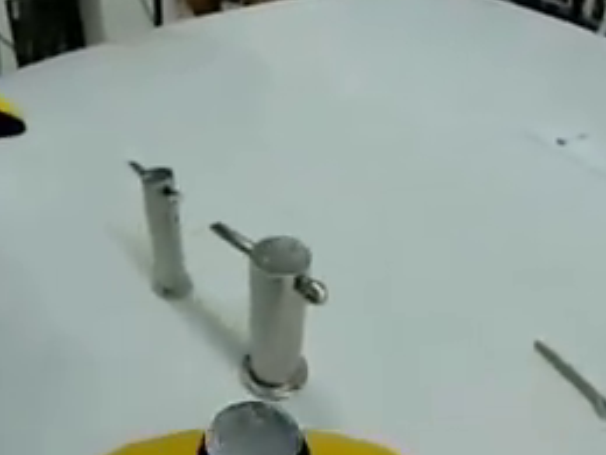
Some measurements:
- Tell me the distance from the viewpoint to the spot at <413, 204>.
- Approximately 29.3cm.
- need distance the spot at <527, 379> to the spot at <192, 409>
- Approximately 14.3cm.
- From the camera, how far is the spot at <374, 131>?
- Approximately 36.5cm.
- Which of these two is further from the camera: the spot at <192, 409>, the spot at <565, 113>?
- The spot at <565, 113>.
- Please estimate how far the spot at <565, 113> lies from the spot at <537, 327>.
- Approximately 30.2cm.
